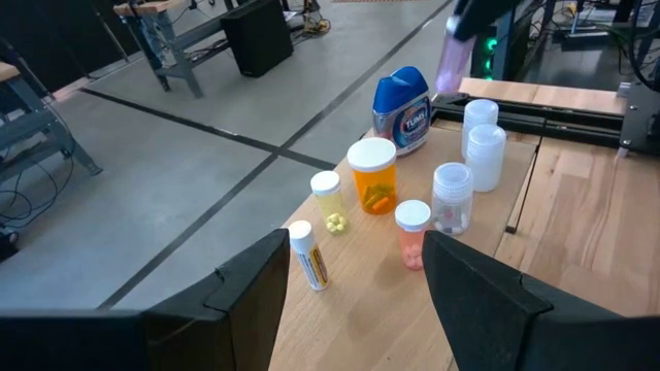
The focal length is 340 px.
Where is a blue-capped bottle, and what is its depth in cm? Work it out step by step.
Position in the image: (402, 103)
Edges: (402, 68), (402, 155)
Span in pixels = 155 - 68 = 87 px
Actual span ≈ 9.5 cm
Distance = focal length * actual span / span in pixels = 340 * 9.5 / 87 = 37.1 cm
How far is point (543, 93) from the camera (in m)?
0.685
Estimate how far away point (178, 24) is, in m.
2.989
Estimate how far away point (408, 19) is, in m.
3.565
